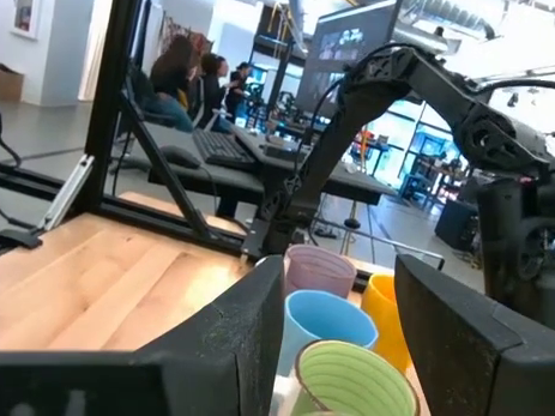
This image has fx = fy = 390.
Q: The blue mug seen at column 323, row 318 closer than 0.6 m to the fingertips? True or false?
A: true
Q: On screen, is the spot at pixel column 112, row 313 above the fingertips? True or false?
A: false
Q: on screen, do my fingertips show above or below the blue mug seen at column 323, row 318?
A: above
